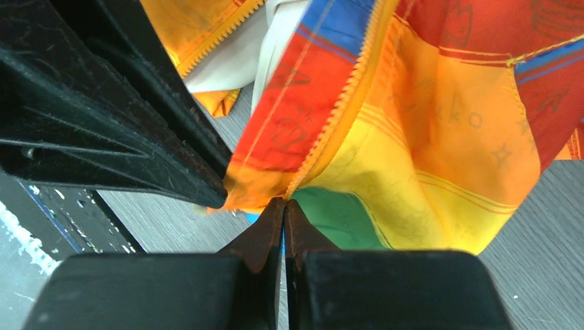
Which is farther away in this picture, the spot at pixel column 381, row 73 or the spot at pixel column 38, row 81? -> spot at pixel column 381, row 73
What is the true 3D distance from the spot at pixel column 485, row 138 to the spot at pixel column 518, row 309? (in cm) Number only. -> 16
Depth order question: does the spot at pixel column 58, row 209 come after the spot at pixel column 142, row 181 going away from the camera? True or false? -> true
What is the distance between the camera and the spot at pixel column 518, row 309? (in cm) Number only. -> 20
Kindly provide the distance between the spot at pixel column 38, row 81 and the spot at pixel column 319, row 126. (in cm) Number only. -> 9
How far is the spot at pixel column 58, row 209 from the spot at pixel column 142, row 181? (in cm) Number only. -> 27
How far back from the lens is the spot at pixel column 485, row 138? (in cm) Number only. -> 12
